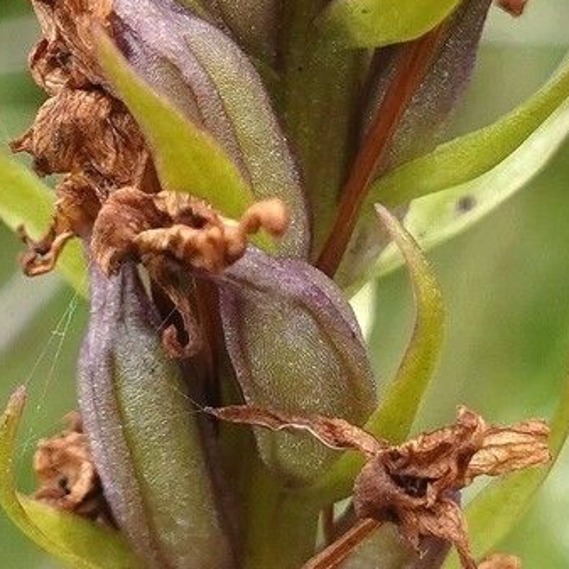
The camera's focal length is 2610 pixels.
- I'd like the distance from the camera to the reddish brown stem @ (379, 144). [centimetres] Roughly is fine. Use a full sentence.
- The depth of the reddish brown stem @ (379, 144) is 9 centimetres.
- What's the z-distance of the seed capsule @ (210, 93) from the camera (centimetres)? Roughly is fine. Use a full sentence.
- The z-distance from the camera to the seed capsule @ (210, 93) is 9 centimetres.
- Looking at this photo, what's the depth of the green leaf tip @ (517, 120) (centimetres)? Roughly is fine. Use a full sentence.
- In this image, the depth of the green leaf tip @ (517, 120) is roughly 9 centimetres.
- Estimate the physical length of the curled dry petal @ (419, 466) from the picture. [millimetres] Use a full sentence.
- The estimate for the length of the curled dry petal @ (419, 466) is 11 millimetres.
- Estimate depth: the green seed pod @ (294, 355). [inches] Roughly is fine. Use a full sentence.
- Looking through the camera, the green seed pod @ (294, 355) is about 3 inches away.
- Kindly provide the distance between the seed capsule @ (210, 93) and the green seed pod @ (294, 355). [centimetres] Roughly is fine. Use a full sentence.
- Between the seed capsule @ (210, 93) and the green seed pod @ (294, 355), the distance is 1 centimetre.
